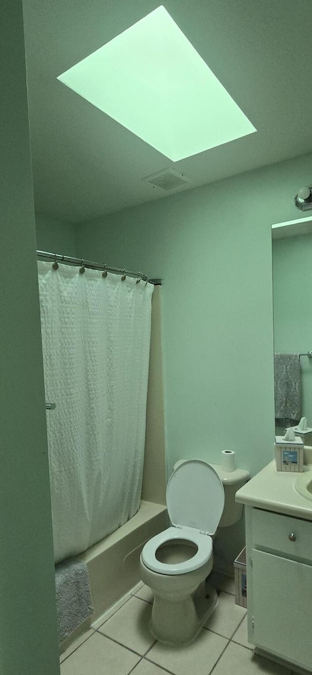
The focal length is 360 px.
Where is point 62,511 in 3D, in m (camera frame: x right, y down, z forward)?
(-0.47, 0.88, 1.73)

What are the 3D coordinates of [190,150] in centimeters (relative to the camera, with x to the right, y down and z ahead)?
(17, -93, 189)

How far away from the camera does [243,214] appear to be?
2.09 meters

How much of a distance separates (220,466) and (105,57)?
6.82ft

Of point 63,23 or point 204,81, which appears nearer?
point 63,23

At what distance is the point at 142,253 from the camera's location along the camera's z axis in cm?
254

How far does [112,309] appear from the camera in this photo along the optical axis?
210 cm

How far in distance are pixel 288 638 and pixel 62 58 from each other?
7.75 feet

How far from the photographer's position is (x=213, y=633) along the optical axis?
167 cm

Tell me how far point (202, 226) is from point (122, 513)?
1.85 m

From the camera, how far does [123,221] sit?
263 centimetres

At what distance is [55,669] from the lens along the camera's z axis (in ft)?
2.53

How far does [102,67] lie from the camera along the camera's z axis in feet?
4.97

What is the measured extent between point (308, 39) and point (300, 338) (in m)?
1.21

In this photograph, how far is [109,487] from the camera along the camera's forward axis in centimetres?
205

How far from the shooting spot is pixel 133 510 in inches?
89.0

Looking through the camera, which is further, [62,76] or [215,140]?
[215,140]

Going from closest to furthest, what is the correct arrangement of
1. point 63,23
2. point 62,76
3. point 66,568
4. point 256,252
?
point 63,23 → point 62,76 → point 66,568 → point 256,252

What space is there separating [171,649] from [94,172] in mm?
2480

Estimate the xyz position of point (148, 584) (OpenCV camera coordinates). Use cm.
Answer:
(-4, 120, 162)

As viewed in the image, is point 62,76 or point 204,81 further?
point 204,81

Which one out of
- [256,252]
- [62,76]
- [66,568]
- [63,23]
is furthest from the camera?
[256,252]

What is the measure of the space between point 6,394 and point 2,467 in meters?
0.15
